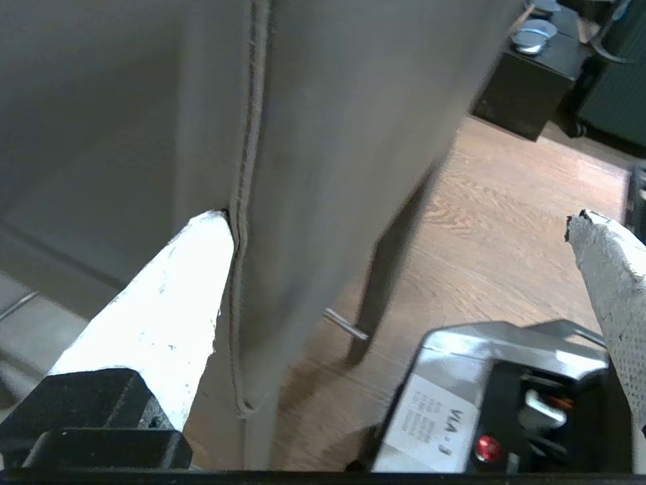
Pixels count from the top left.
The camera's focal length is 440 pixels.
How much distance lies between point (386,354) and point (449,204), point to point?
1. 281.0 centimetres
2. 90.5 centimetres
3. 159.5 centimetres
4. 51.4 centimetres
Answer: 4.
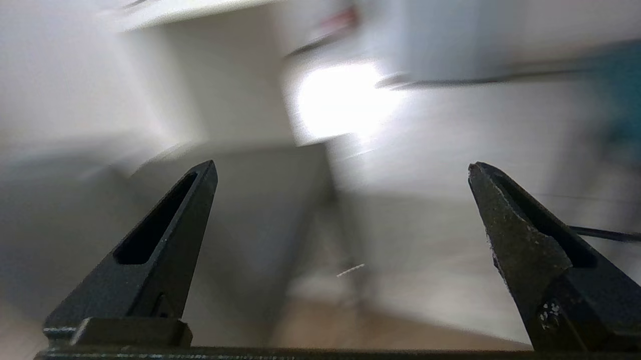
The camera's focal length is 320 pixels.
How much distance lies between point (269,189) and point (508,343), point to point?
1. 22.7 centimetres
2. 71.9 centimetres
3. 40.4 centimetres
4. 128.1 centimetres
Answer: 2.
